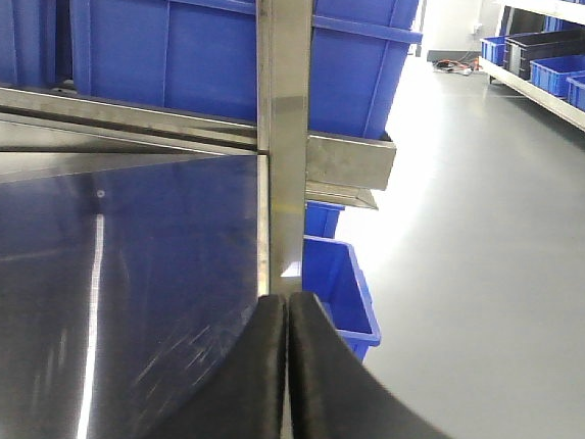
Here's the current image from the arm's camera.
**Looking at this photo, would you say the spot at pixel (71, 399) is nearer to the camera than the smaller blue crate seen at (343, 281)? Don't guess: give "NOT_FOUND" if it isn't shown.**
Yep.

